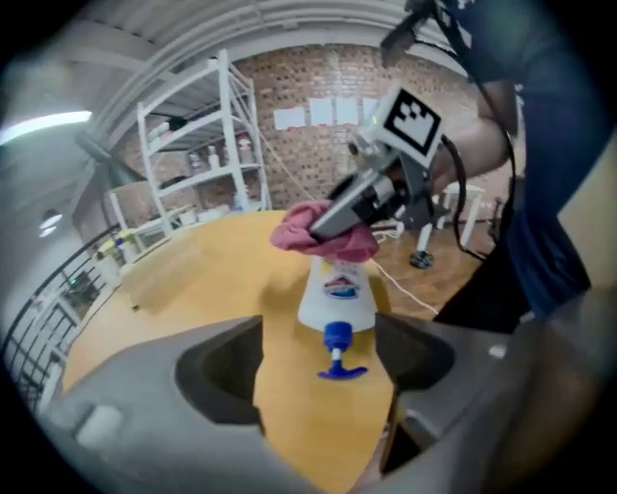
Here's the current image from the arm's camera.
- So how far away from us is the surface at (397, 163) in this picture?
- 103 millimetres
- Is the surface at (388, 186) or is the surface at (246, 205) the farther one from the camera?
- the surface at (246, 205)
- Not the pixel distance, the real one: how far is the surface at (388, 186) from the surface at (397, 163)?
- 22 millimetres
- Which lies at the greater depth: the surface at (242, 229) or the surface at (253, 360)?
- the surface at (242, 229)
